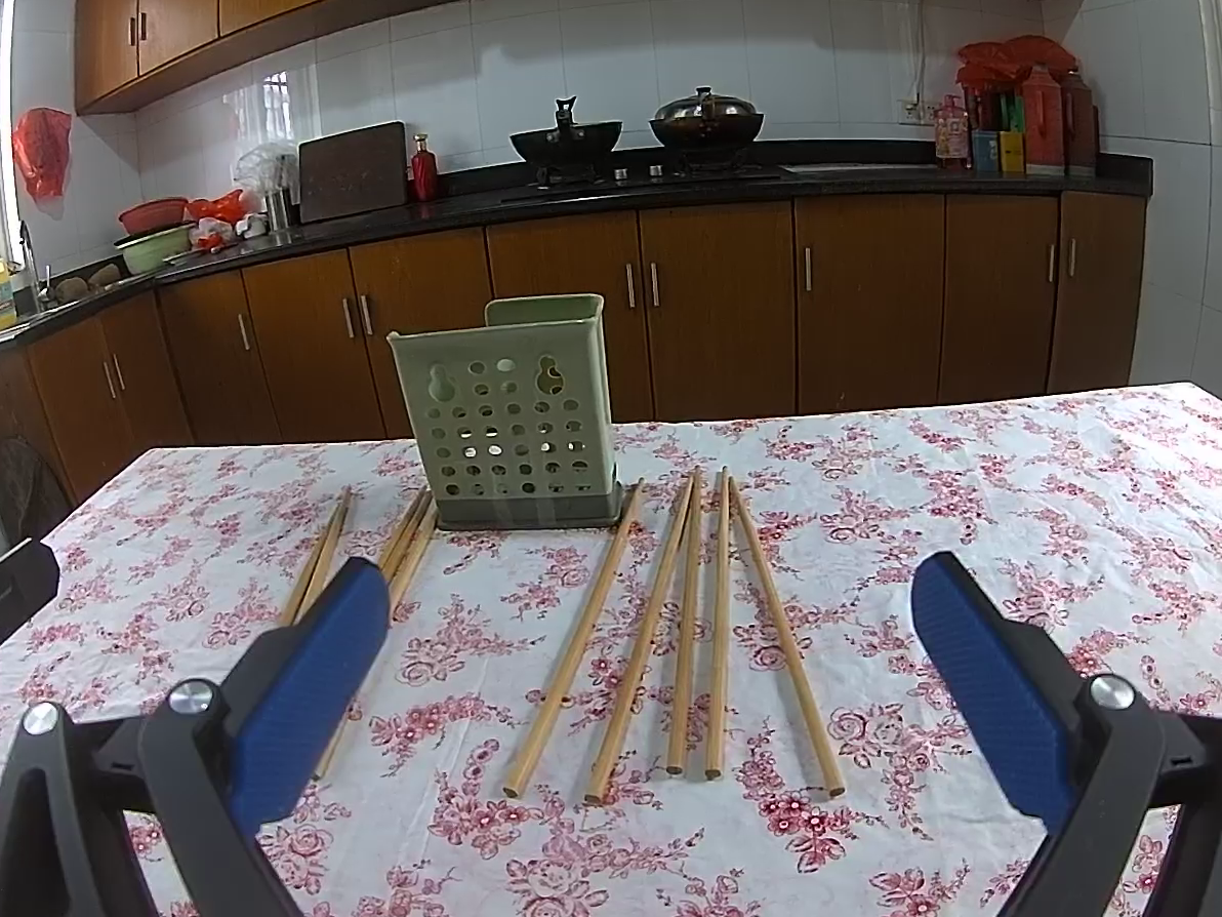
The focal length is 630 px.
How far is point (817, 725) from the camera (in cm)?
23.7
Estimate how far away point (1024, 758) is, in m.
0.066
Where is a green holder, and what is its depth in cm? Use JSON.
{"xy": [508, 417], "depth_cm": 37.8}
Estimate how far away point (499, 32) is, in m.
1.758
